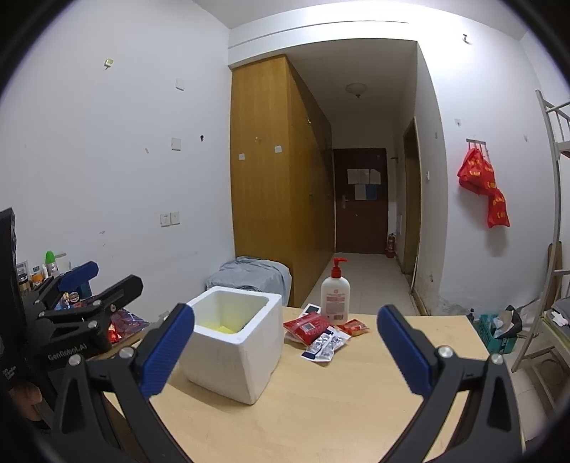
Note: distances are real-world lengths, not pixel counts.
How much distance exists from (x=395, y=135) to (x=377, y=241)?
2053 millimetres

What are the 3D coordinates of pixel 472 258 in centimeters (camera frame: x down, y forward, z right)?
(12.8, 125.2, 148.1)

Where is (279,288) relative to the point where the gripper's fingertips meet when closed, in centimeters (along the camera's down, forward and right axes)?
(33.7, 163.5, -5.5)

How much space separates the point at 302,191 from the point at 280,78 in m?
1.161

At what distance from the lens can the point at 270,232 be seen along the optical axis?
76.79 inches

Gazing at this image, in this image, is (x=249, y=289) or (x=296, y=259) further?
(x=296, y=259)

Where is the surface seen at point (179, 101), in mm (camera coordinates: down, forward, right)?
(-1059, 1243, -794)

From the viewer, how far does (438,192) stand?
149.1 centimetres

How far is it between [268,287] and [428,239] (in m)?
1.573

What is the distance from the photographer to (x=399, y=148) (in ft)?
9.839

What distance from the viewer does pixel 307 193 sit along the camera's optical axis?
7.663ft

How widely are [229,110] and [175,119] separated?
0.765 m

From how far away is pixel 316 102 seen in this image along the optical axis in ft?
9.058

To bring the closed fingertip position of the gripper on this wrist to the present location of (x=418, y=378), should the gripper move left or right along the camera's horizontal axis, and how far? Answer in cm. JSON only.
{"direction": "right", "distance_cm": 5.3}

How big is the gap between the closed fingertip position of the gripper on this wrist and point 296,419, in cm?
31.7

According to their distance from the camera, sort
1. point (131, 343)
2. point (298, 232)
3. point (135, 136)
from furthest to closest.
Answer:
point (298, 232) → point (135, 136) → point (131, 343)

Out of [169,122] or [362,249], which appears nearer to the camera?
[169,122]

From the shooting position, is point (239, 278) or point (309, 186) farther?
point (309, 186)

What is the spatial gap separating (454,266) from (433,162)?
927 millimetres

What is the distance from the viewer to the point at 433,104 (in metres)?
1.233

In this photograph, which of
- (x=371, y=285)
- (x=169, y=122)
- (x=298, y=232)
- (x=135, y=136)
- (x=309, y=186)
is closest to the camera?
(x=135, y=136)

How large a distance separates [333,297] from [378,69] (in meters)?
2.502

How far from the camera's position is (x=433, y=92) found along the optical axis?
1.144 meters

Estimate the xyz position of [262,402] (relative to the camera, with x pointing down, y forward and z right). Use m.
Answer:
(0.304, 0.331, -0.043)

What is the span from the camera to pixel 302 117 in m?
2.082

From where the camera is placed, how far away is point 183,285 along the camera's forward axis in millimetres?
1472

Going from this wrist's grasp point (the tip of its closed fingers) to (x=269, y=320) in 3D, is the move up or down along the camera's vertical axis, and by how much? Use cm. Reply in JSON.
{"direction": "down", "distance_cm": 10.7}
